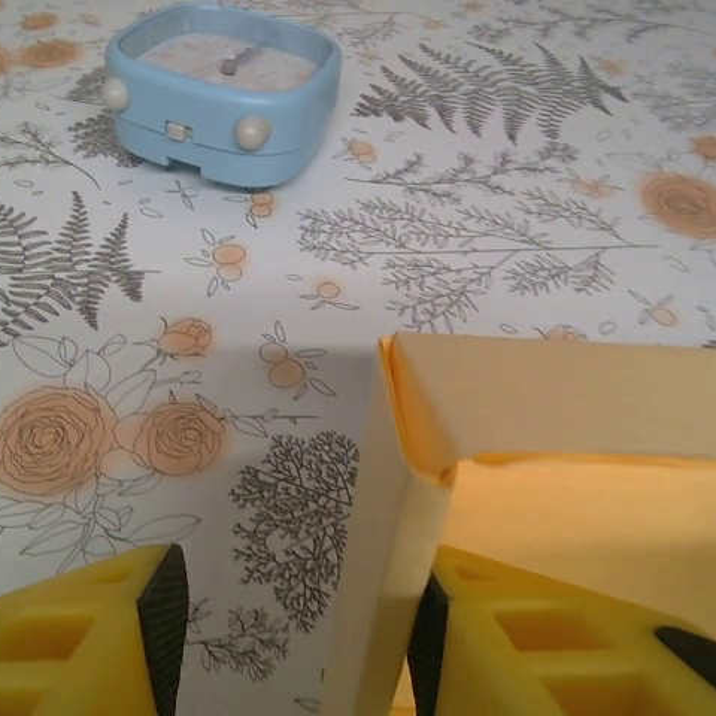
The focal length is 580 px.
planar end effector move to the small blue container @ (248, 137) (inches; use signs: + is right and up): (-1, +2)
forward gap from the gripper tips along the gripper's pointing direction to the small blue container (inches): 6
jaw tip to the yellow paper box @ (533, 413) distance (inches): 2
